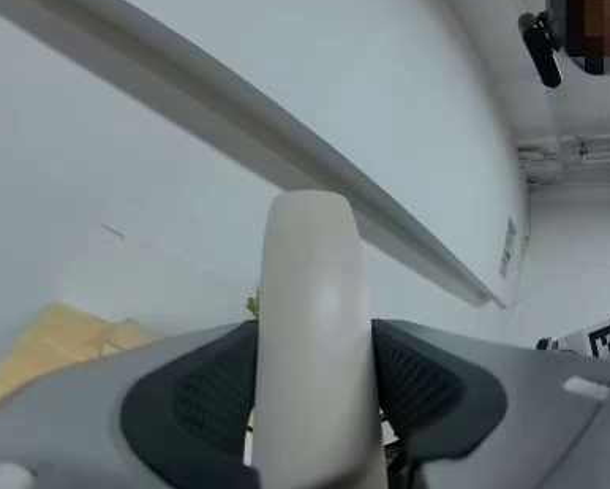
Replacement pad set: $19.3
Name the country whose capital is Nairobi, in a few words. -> Kenya, in East Africa
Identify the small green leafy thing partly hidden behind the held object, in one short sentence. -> It looks like part of a plant.
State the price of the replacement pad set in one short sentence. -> The replacement pad set costs $19.3.
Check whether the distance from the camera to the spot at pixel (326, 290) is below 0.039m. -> No
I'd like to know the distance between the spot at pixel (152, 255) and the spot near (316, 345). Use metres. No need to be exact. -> 0.70m
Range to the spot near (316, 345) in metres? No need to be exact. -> 0.09m
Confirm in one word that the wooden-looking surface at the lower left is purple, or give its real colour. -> Tan
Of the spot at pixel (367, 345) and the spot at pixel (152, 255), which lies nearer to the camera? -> The spot at pixel (367, 345)
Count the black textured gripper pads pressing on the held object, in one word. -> Two
